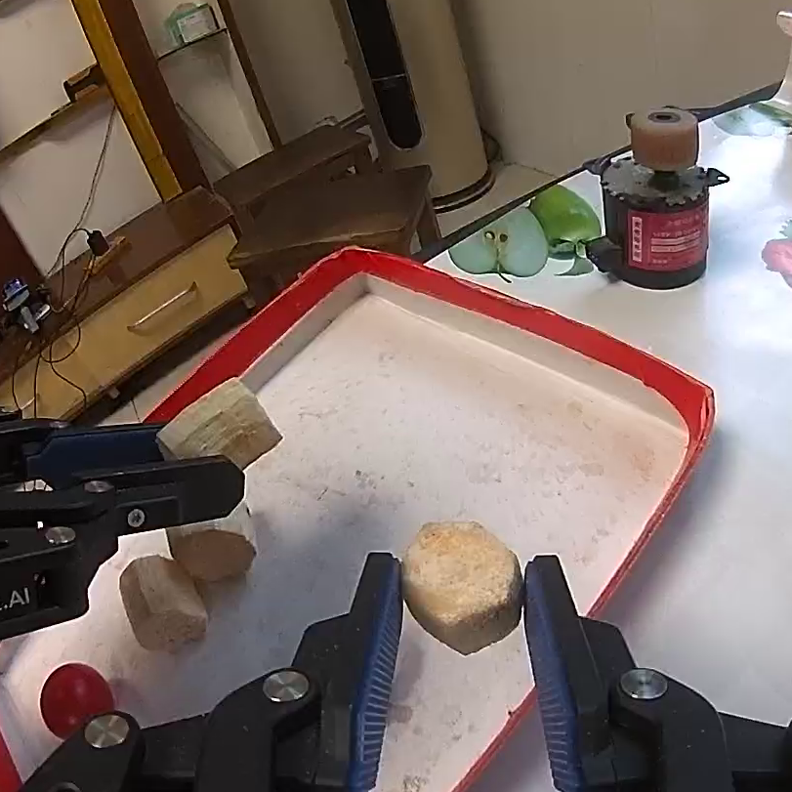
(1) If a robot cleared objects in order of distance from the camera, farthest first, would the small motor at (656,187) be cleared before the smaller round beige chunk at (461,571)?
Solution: yes
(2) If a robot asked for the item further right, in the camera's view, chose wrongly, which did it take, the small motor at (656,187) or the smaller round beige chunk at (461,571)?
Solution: the smaller round beige chunk
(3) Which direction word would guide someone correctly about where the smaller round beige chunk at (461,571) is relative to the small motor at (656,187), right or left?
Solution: left
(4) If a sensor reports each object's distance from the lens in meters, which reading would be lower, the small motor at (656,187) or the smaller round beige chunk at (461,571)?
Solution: the smaller round beige chunk
